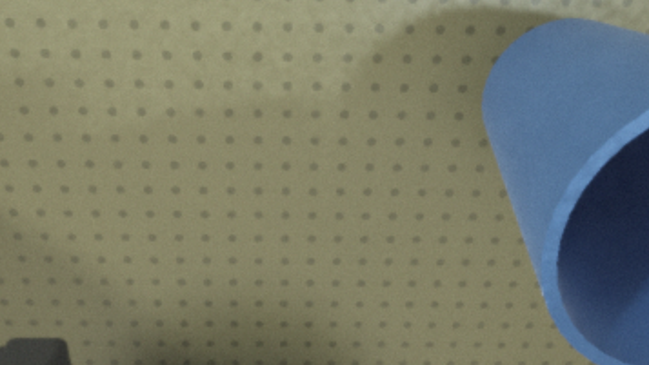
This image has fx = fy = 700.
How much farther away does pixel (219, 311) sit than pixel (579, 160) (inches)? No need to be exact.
4 in.
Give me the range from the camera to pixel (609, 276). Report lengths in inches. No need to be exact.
7 in.
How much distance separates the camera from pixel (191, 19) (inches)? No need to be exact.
8 in.
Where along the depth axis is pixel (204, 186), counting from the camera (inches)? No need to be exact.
9 in.
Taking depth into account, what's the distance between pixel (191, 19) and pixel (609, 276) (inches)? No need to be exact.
5 in.
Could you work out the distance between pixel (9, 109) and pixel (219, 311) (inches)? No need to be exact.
4 in.
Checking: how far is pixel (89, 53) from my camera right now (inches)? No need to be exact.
8 in.
